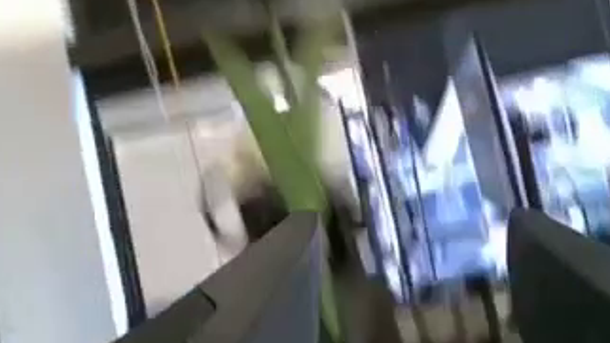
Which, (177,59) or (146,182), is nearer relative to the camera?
(146,182)

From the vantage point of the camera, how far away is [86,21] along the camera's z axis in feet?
11.79

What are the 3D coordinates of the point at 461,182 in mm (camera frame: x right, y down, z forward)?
(892, 63, 3436)

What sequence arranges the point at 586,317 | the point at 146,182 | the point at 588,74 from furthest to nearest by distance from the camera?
the point at 588,74 > the point at 146,182 > the point at 586,317

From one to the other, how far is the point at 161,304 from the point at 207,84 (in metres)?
1.22

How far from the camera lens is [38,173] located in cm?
350.7

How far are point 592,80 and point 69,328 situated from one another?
324.6 centimetres

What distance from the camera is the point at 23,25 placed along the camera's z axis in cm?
353.5

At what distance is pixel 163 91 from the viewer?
139.68 inches

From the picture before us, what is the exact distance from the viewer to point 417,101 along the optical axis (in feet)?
11.41

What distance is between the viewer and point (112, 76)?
11.758 feet

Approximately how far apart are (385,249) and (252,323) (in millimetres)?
3507

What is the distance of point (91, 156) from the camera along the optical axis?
3.51 metres

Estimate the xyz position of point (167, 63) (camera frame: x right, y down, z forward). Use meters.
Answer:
(-0.770, -0.618, 3.544)

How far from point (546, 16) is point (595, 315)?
3.75 meters

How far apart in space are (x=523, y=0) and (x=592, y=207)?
4.154 ft

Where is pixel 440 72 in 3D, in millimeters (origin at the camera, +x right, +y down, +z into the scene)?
(790, -572, 3482)

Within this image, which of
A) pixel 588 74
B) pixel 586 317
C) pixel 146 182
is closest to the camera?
pixel 586 317

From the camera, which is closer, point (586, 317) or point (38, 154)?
point (586, 317)

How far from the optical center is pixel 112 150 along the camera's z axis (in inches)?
120.42

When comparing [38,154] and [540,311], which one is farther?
[38,154]

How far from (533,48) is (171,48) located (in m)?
2.09

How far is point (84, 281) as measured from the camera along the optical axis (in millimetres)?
3477
